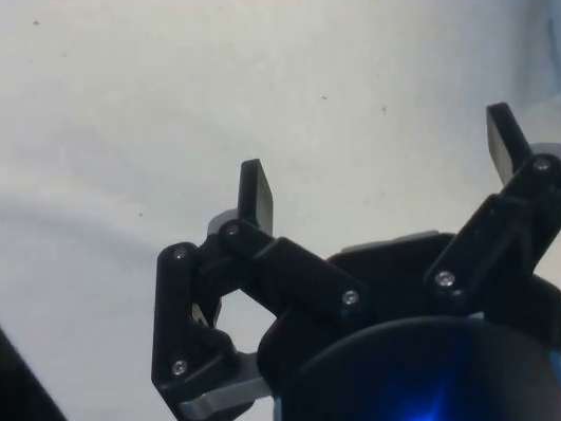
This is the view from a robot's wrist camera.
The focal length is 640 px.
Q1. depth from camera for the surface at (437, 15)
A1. ~0.534 meters.

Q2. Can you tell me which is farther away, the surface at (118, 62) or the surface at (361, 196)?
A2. The surface at (361, 196).

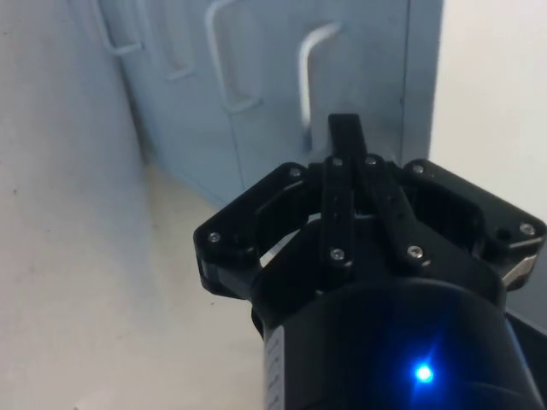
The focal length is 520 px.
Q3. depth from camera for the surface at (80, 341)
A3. ~0.603 meters.

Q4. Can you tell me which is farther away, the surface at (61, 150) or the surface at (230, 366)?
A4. The surface at (230, 366).

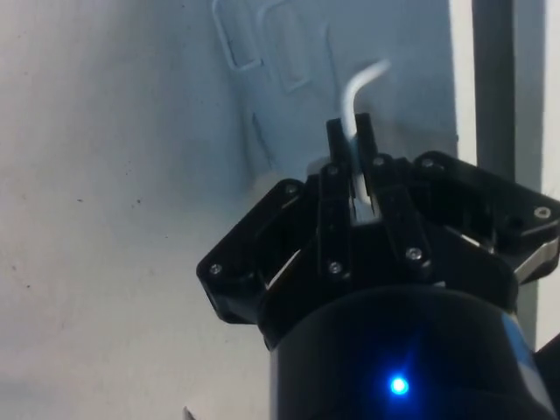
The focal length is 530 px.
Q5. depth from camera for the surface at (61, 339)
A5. ~0.559 meters.

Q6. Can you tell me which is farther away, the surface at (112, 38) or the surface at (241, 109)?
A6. The surface at (241, 109).

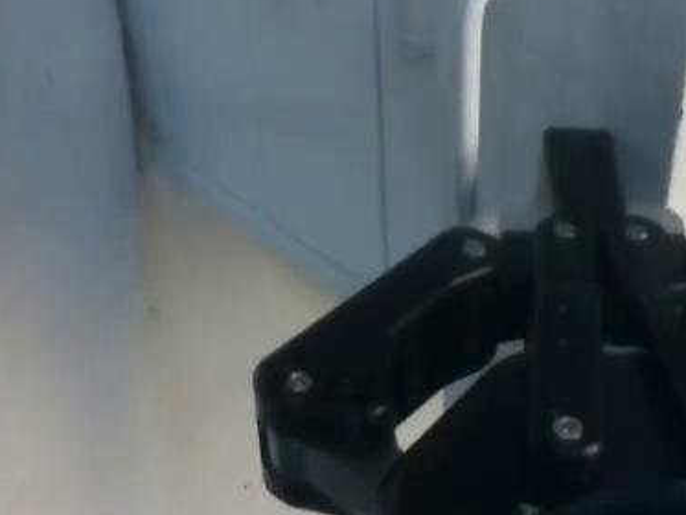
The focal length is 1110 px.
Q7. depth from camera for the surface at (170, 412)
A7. ~0.648 meters.

